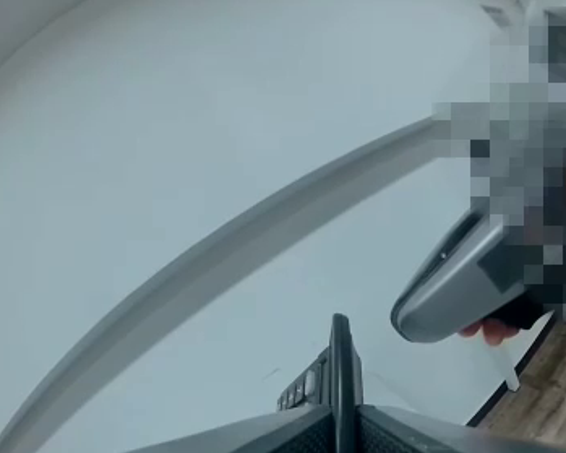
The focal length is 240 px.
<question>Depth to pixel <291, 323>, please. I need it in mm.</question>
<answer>808 millimetres.</answer>
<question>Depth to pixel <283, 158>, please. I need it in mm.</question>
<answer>791 millimetres.</answer>
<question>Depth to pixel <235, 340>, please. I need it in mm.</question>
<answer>788 millimetres.</answer>
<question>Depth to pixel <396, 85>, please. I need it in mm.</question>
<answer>915 millimetres.</answer>
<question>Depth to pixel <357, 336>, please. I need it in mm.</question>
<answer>806 millimetres.</answer>
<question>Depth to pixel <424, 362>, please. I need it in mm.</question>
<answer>788 millimetres.</answer>
